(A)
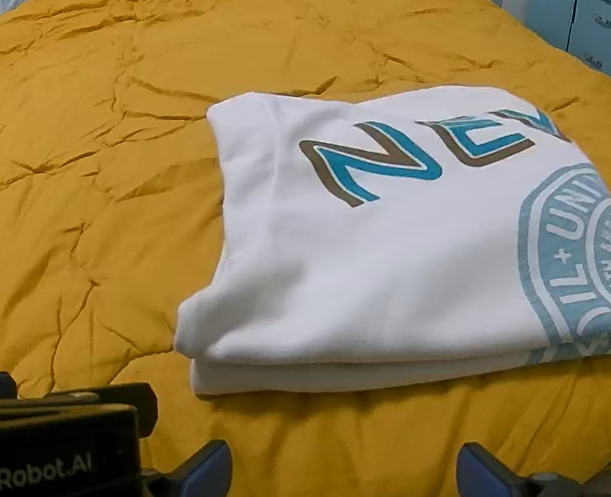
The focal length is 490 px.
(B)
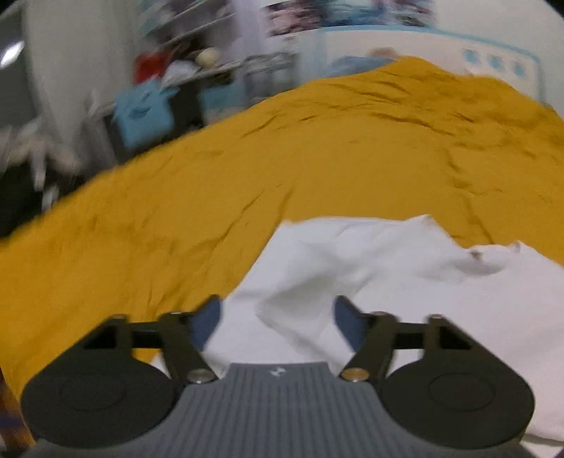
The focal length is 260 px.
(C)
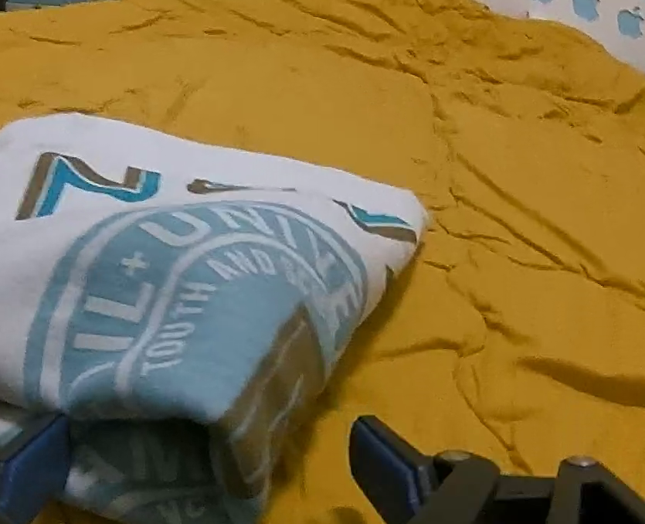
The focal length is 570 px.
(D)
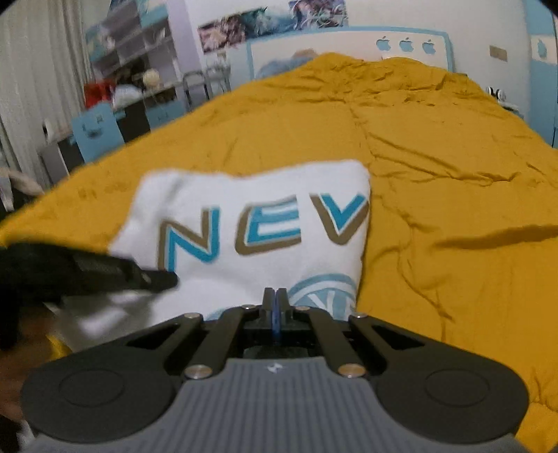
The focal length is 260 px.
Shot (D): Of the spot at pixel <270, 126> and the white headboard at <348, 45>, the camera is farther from the white headboard at <348, 45>.
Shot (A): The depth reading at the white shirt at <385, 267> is 21.9 centimeters.
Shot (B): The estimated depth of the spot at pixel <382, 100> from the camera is 90.9 centimeters.
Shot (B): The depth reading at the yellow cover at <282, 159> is 53.2 centimeters.
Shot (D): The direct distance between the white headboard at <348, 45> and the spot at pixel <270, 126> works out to 129.2 centimeters.
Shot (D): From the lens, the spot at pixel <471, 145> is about 38.2 centimeters away.
